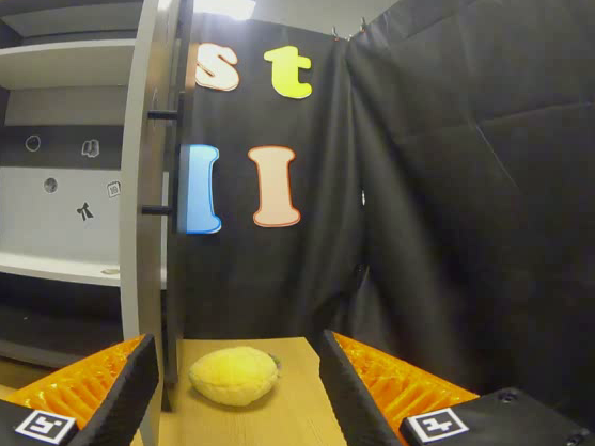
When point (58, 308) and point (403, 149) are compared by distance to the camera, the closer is point (58, 308).
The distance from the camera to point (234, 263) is 1.117 m.
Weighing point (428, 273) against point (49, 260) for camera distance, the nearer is point (49, 260).
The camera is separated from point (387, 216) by 1.087 m.
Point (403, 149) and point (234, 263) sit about 0.691 m from each other.
